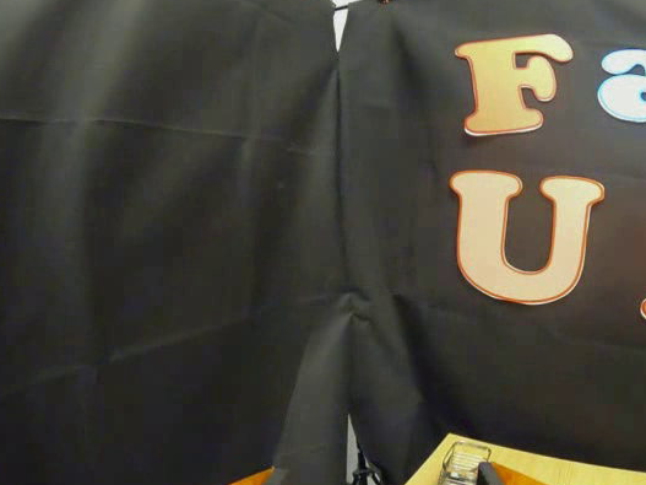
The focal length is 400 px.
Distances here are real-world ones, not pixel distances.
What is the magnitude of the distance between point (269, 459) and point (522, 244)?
2.673 ft

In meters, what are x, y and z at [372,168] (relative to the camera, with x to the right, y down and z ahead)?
(0.129, -0.232, 1.058)

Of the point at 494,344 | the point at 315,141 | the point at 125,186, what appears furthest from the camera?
the point at 315,141

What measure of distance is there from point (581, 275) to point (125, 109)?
3.098ft

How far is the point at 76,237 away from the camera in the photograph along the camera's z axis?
19.89 inches

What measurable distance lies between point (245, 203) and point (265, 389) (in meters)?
0.453

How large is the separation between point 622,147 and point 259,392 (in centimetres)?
99.7

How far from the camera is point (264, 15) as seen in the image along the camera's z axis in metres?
0.825

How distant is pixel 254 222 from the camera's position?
2.657 feet

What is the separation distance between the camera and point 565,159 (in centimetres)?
72.9

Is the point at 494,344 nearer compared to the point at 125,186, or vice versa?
the point at 125,186

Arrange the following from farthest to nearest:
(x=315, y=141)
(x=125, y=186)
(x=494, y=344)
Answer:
1. (x=315, y=141)
2. (x=494, y=344)
3. (x=125, y=186)

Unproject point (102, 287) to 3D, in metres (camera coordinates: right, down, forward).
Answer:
(-0.344, 0.064, 0.537)

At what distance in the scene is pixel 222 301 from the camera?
2.398ft

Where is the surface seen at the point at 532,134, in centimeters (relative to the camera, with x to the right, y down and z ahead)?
(46.3, -30.1, 78.0)

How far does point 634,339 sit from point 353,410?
0.842 metres

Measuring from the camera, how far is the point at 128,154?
57.6 cm

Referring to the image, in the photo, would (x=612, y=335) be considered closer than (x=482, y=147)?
Yes

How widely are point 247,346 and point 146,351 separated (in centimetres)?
23.4

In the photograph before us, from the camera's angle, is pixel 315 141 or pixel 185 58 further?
pixel 315 141

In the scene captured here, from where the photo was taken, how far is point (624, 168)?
0.638m

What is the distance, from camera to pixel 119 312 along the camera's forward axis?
21.95 inches

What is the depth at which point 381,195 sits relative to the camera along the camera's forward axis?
1.047 metres
